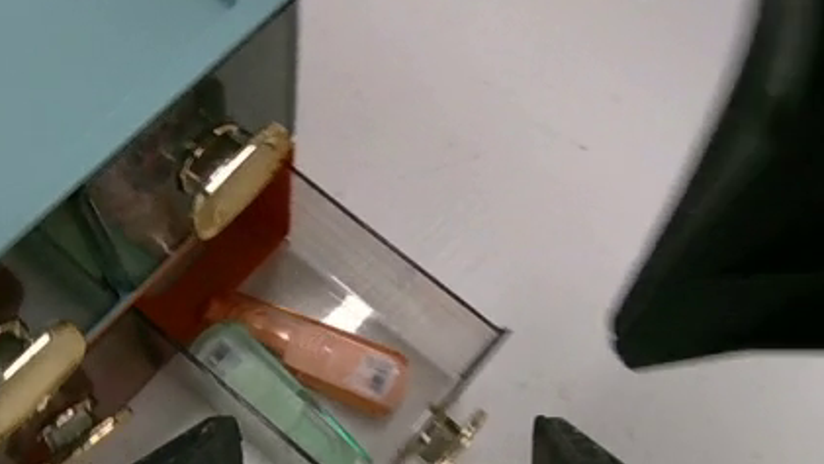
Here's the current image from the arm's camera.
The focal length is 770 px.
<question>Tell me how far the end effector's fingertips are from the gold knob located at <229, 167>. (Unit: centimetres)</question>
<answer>About 10.3 cm</answer>
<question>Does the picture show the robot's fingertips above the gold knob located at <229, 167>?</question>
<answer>No</answer>
